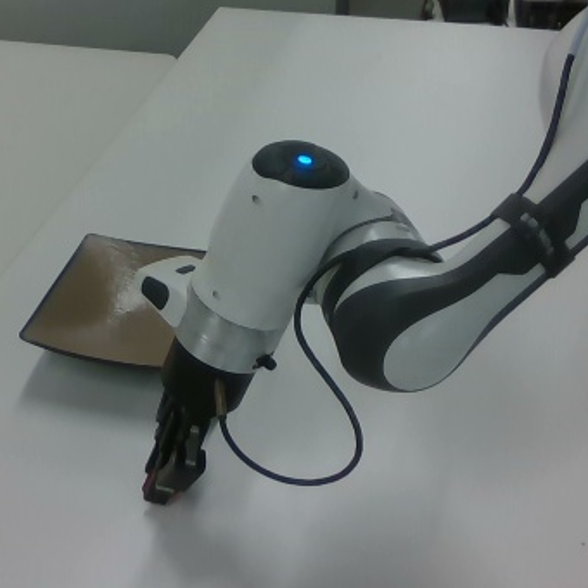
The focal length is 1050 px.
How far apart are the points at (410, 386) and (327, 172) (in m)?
0.166
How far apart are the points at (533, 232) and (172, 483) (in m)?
0.369
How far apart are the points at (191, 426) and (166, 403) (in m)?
0.053
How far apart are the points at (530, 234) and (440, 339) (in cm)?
9.4
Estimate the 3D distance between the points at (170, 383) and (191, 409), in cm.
2.7
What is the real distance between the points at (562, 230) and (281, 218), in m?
0.194
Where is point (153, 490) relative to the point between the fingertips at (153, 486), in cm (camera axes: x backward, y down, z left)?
3.2, -0.3, 0.0
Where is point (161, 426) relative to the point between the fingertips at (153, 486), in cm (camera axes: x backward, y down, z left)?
2.6, -5.9, -0.8
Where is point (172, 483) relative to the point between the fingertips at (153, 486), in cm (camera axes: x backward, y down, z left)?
6.5, -1.5, -1.7
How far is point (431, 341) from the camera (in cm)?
73.7
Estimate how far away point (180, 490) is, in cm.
90.4
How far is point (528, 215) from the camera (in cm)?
72.7
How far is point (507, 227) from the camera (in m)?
0.732
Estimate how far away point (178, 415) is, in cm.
89.9
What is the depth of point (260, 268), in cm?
77.7
